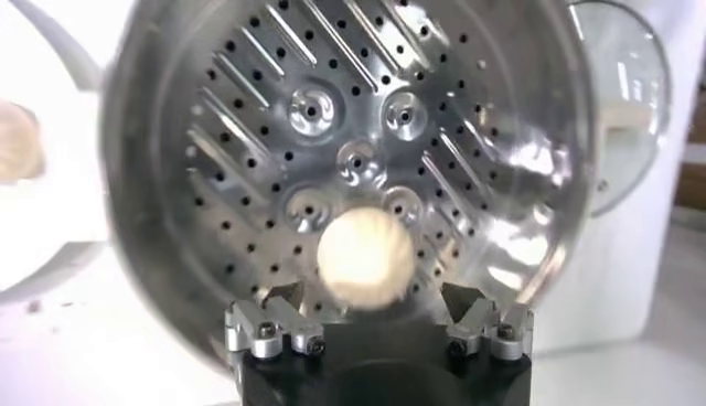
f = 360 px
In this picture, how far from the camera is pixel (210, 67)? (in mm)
234 mm
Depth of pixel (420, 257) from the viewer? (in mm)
302 mm
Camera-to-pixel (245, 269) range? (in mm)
271 mm
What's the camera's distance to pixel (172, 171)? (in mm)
235 mm
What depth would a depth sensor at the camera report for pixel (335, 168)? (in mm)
272 mm
